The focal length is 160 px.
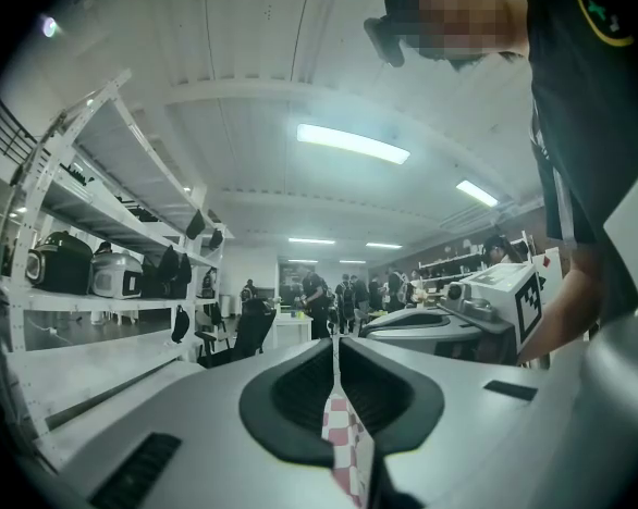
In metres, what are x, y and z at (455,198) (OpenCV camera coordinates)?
(2.676, -1.144, 2.569)

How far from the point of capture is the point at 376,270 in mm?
5017

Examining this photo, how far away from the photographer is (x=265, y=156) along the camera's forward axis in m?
2.010

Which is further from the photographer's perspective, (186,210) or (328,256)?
(328,256)

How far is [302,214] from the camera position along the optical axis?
3.543 m

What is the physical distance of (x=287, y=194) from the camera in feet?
9.646

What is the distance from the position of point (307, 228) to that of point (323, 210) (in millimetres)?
1192

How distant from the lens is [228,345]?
237.7 cm

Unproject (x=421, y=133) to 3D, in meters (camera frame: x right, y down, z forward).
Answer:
(1.169, -1.434, 1.464)

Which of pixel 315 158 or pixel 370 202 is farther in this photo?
pixel 370 202

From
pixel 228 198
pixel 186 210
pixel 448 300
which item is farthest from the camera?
pixel 228 198

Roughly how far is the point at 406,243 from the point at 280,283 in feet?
13.609

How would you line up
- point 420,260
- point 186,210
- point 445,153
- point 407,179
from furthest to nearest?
point 420,260
point 407,179
point 445,153
point 186,210

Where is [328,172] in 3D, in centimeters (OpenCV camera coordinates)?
(13.0, -125.0, 235.2)

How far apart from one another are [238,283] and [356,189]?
4.161 metres

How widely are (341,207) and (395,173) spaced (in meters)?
1.224

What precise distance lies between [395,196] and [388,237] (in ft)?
6.708

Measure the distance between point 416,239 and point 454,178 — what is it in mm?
2860

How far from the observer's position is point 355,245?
4978mm

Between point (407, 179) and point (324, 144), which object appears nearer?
point (324, 144)

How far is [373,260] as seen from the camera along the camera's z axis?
5085 millimetres

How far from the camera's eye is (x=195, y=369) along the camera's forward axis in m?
1.454

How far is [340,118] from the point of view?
1452 mm
